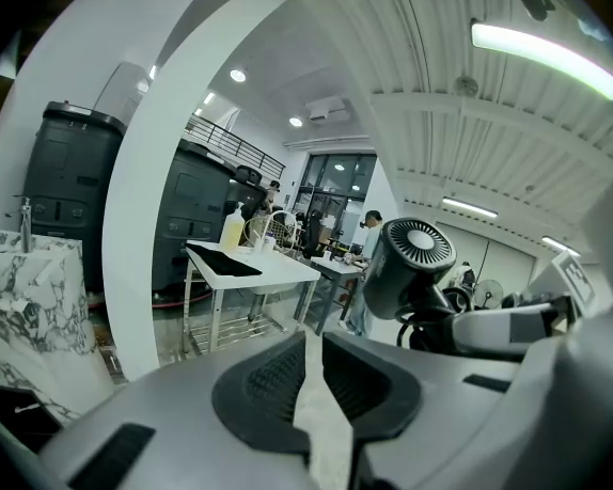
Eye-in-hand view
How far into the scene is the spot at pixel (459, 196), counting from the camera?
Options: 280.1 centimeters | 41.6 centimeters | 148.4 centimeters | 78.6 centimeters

280.1 centimeters

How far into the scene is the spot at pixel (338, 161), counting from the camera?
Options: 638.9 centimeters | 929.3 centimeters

638.9 centimeters

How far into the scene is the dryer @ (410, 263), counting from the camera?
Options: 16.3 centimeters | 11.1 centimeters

11.1 centimeters

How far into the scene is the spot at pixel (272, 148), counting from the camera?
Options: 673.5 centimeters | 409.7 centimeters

673.5 centimeters

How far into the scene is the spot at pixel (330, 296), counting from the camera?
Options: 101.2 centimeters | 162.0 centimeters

162.0 centimeters

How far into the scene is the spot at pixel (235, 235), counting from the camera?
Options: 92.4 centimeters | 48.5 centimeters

92.4 centimeters

